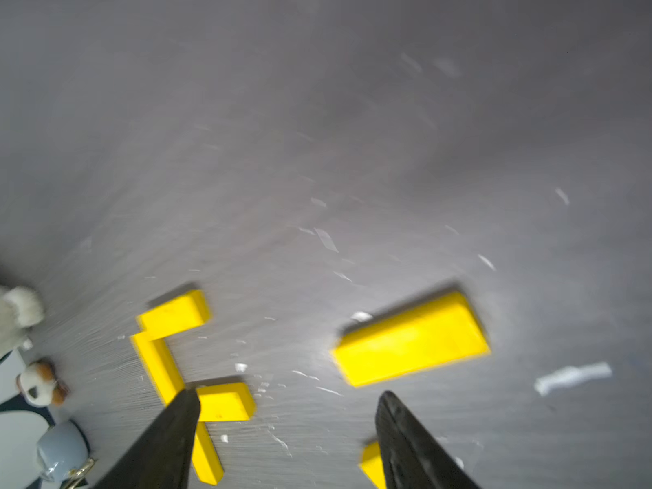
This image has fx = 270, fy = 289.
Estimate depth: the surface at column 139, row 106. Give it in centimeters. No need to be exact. About 23 cm.
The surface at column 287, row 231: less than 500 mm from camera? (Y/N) Y.
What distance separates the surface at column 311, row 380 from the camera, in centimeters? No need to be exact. About 24 cm.
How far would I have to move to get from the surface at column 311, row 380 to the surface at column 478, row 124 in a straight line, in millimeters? About 208 mm.
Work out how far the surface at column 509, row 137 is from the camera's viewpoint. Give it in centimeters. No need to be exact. About 15 cm.
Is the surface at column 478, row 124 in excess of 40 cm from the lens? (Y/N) N.
